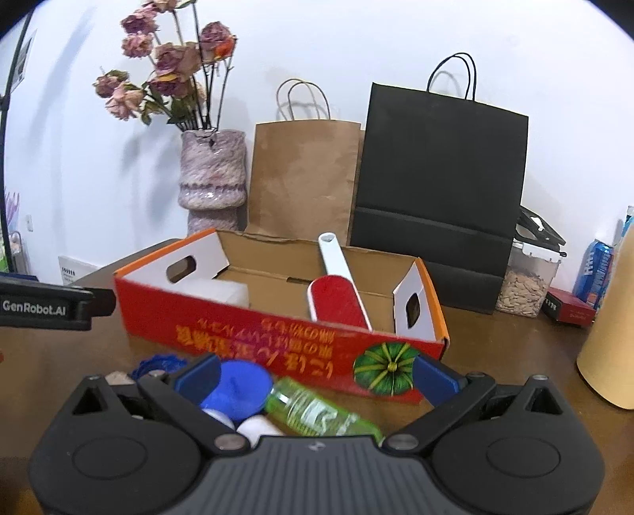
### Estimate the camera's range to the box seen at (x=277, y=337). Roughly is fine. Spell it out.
Twenty-four centimetres.

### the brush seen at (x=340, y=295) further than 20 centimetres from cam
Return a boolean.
True

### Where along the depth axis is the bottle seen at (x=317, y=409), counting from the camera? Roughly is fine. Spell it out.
Nineteen centimetres.

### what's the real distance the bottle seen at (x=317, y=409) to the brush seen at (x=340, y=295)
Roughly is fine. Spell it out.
Fifteen centimetres.

